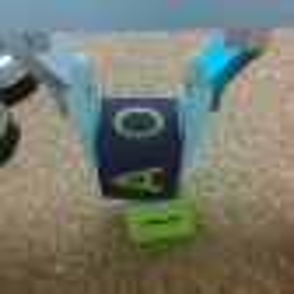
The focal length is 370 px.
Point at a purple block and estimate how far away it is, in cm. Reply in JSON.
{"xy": [138, 148], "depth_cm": 16.6}
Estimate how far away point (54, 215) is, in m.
0.22
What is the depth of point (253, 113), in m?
0.26
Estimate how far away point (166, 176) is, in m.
0.18
